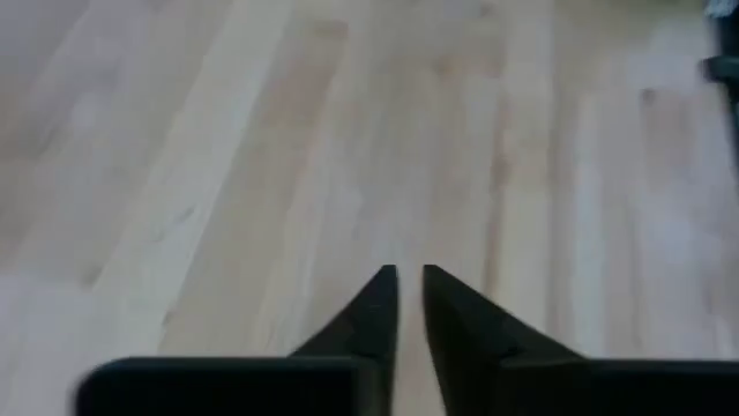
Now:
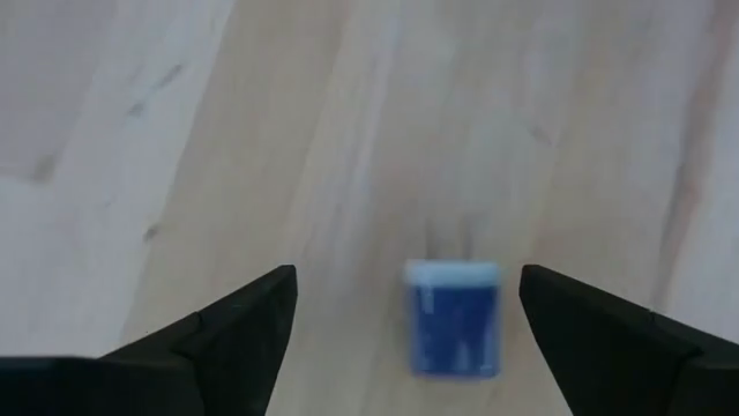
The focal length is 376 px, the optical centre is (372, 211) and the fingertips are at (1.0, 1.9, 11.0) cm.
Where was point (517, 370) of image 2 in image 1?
[407, 406]
